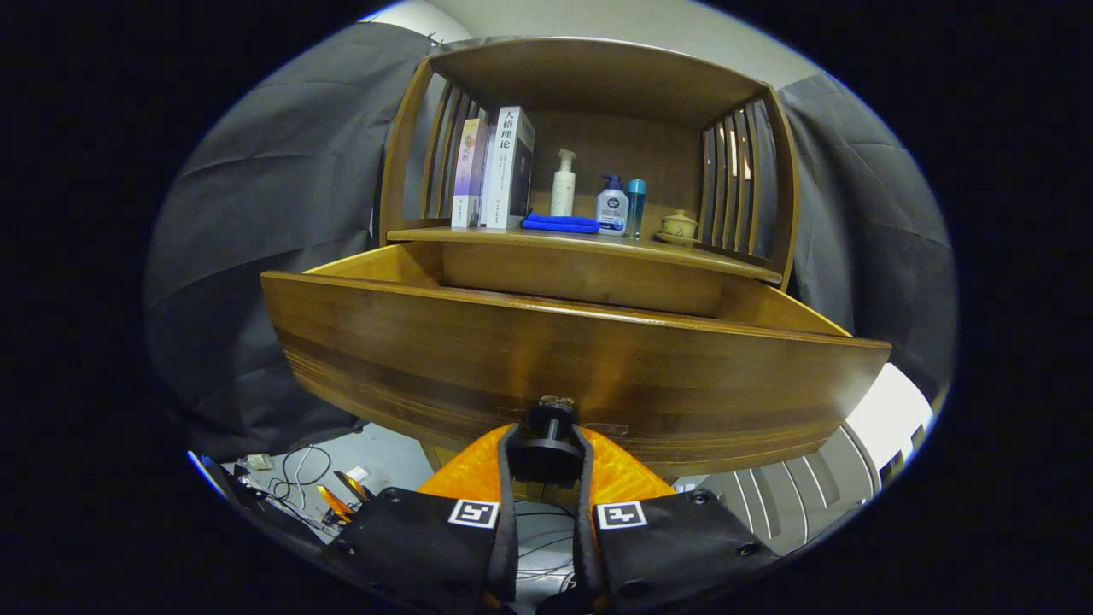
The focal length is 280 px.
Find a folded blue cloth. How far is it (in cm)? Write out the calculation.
Pixel: (561, 224)
Opposite edges: (523, 221), (600, 226)
Span in the image = √((600 − 523)² + (226 − 221)²) = 77 px
Actual span ≈ 13.5 cm
Depth = focal length × actual span ÷ span in the image = 280 × 13.5 ÷ 77 = 49.1 cm
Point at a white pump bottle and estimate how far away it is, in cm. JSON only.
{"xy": [563, 184], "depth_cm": 49.9}
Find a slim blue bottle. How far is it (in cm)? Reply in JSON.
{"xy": [636, 205], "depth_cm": 49.7}
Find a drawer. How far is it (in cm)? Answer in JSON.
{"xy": [564, 359], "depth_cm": 12.5}
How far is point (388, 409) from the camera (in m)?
0.16
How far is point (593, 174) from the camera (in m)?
0.56
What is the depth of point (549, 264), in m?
0.42
